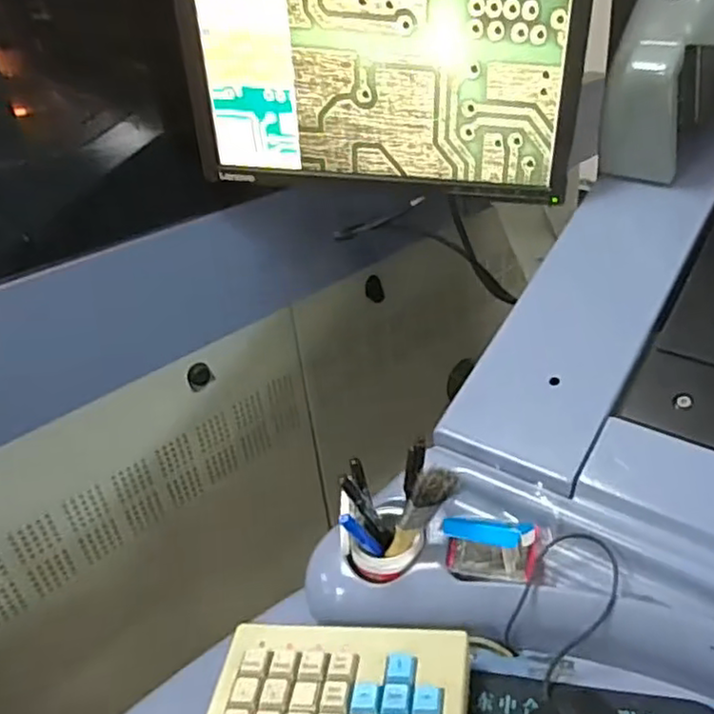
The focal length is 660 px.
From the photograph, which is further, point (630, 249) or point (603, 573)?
point (630, 249)

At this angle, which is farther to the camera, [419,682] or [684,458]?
[684,458]

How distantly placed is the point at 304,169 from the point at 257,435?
474 millimetres

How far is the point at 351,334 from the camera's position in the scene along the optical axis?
1.113 metres

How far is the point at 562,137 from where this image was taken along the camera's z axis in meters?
0.613

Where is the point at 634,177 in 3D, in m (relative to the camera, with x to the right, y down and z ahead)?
(0.283, -0.181, 0.629)

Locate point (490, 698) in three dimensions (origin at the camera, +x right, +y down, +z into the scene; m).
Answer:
(0.091, 0.227, 0.428)

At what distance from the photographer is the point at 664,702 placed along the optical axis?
0.404m

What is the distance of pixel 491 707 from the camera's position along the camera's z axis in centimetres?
42.3

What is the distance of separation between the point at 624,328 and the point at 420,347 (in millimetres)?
688

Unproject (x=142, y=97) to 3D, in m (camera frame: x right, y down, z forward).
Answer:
(-0.555, -0.693, 1.873)

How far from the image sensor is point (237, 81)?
663 mm

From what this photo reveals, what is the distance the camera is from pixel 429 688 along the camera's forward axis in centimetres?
40.3

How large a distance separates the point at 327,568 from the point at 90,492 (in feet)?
1.544

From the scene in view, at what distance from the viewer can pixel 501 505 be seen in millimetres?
492

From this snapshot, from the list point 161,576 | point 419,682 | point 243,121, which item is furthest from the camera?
point 161,576

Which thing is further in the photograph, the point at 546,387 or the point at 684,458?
the point at 546,387

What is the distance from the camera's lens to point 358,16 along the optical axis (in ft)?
1.973

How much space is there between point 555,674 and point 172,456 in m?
0.637

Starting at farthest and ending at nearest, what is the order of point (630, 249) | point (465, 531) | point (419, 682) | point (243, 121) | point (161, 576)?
1. point (161, 576)
2. point (243, 121)
3. point (630, 249)
4. point (465, 531)
5. point (419, 682)

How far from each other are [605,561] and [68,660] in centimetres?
75.2

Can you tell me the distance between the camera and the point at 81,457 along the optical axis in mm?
845

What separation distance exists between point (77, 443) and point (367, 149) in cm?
48.1
